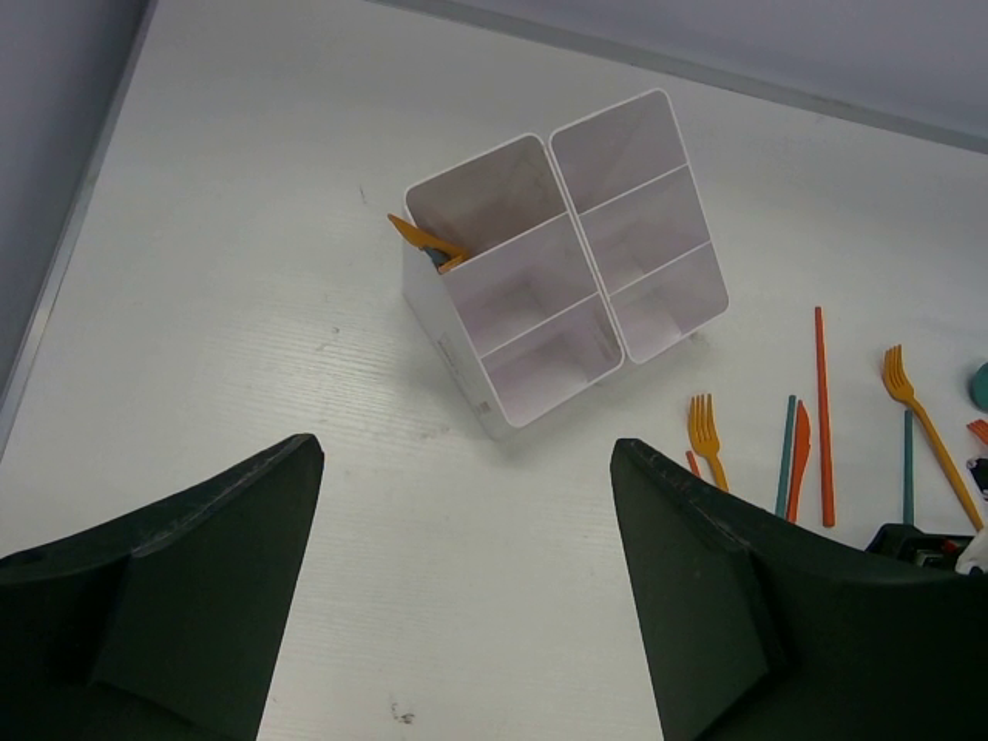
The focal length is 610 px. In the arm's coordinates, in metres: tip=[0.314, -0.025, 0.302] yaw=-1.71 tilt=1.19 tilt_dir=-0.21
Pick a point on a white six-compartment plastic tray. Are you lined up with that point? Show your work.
White six-compartment plastic tray: pixel (463, 348)
Going straight down, the gripper lands at: (401, 525)
Error right in the picture ≈ 0.028 m
Error up in the picture ≈ 0.102 m
Picture right, in the arm's axes = (cos(yaw), sin(yaw)) = (cos(-1.71), sin(-1.71)) = (-0.139, -0.990)
Picture up, in the arm's axes = (-sin(yaw), cos(yaw)) = (0.990, -0.139)
Move = error right * picture right + error up * picture up = 0.028 * (-0.139, -0.990) + 0.102 * (0.990, -0.139) = (0.097, -0.042) m
Goal = tip + move = (0.314, -0.025) + (0.097, -0.042) = (0.411, -0.067) m
Length of the move = sqrt(0.097^2 + (-0.042)^2) = 0.106 m
Lined up (within 0.02 m)? 0.106 >= 0.02, so no
